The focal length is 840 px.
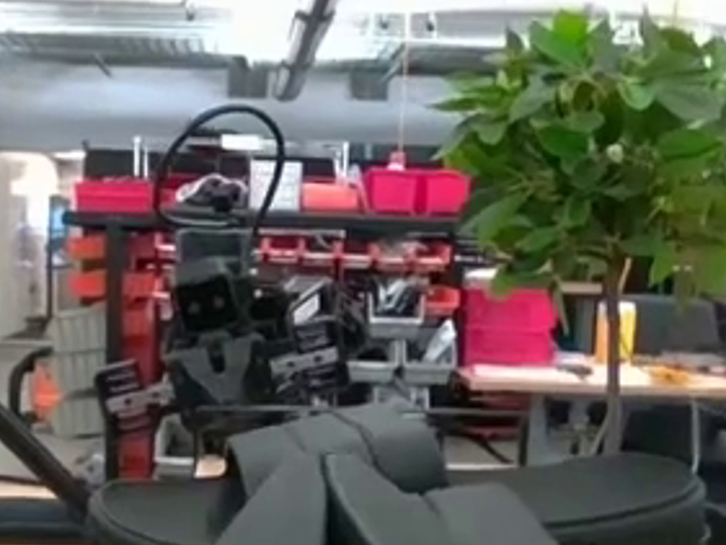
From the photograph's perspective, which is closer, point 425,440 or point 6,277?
point 425,440

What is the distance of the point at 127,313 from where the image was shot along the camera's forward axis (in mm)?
2295

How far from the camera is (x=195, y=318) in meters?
0.613

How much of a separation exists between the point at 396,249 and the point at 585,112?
1.666m

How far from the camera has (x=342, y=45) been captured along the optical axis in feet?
14.026

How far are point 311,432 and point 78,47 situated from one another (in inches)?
167.09

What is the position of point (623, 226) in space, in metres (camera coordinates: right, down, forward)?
(0.154, -0.027, 0.537)

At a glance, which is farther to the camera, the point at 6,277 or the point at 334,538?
the point at 6,277

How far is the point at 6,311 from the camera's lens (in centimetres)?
420.6

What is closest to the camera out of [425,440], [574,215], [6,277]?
[425,440]

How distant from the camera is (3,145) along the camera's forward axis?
4235 mm

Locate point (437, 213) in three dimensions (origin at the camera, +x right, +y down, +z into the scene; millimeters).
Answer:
(177, -146, 2177)

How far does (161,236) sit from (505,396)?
103.1cm

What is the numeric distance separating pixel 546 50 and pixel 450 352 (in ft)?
5.619

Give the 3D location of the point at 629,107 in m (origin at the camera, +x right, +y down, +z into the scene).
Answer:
(0.143, -0.090, 0.493)

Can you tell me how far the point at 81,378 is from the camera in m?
2.380

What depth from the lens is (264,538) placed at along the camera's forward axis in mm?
76

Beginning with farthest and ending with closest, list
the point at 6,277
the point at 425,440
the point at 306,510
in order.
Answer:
the point at 6,277 → the point at 425,440 → the point at 306,510

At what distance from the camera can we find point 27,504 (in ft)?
2.364

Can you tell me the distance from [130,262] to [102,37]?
2.252 meters

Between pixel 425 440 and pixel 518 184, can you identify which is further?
pixel 518 184

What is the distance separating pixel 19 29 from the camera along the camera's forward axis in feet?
13.234
